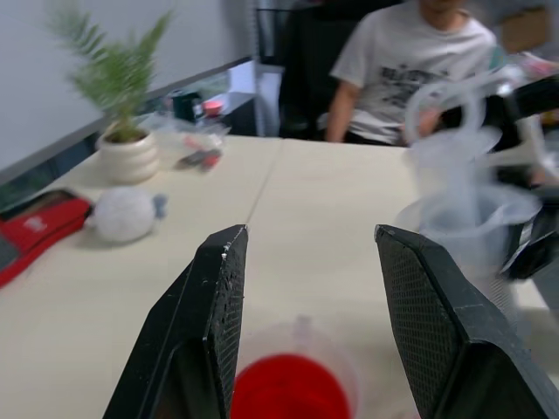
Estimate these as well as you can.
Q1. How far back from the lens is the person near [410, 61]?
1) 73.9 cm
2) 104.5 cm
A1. 2) 104.5 cm

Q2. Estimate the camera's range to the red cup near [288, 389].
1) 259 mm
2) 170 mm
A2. 1) 259 mm

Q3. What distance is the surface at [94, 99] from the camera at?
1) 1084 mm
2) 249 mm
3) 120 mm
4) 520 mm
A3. 4) 520 mm

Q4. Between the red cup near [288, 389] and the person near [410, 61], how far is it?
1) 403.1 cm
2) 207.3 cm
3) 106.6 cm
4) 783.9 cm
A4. 3) 106.6 cm

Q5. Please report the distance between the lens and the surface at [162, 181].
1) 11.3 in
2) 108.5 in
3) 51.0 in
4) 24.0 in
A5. 4) 24.0 in

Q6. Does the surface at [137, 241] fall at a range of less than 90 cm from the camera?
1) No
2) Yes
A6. 2) Yes

